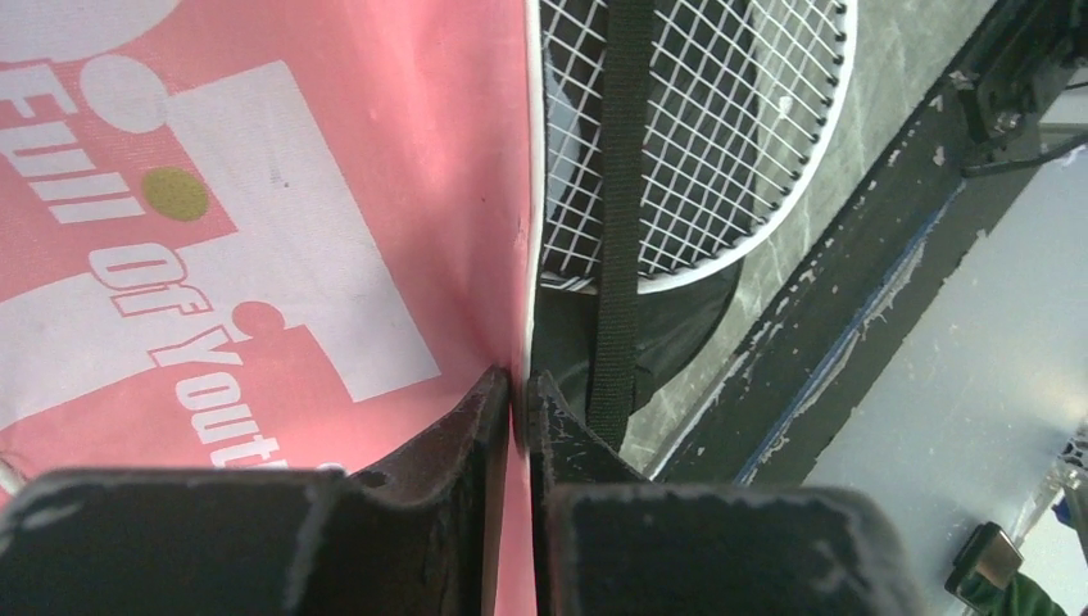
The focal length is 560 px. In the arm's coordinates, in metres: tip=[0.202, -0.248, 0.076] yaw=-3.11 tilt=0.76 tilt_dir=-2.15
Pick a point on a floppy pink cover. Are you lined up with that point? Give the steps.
Floppy pink cover: at (266, 217)
Where the gripper would land if lowered vertically: (472, 337)
Gap right in the picture ≈ -0.055 m
Gap up in the picture ≈ 0.040 m
Picture right, in the arm's axes = (cos(yaw), sin(yaw)) = (cos(-3.11), sin(-3.11)) = (-1.000, -0.032)
Picture up, in the arm's axes = (-sin(yaw), cos(yaw)) = (0.032, -1.000)
Move = gap right × picture right + gap up × picture up = -0.055 × (-1.000, -0.032) + 0.040 × (0.032, -1.000) = (0.056, -0.038) m
Goal = tip + move = (0.202, -0.248) + (0.056, -0.038) = (0.258, -0.286) m
Distance to move = √(0.056² + (-0.038)²) = 0.068 m
Lined up (within 0.02 m)? 0.068 ≥ 0.02, so no
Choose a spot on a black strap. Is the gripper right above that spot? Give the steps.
Black strap: at (629, 48)
Where the gripper would land if lowered vertically: (472, 337)
Gap right in the picture ≈ 0.064 m
Gap up in the picture ≈ 0.092 m
Picture right, in the arm's axes = (cos(yaw), sin(yaw)) = (cos(-3.11), sin(-3.11)) = (-1.000, -0.032)
Picture up, in the arm's axes = (-sin(yaw), cos(yaw)) = (0.032, -1.000)
Move = gap right × picture right + gap up × picture up = 0.064 × (-1.000, -0.032) + 0.092 × (0.032, -1.000) = (-0.061, -0.094) m
Goal = tip + move = (0.202, -0.248) + (-0.061, -0.094) = (0.141, -0.342) m
Distance to move = √((-0.061)² + (-0.094)²) = 0.112 m
Lined up (within 0.02 m)? 0.112 ≥ 0.02, so no
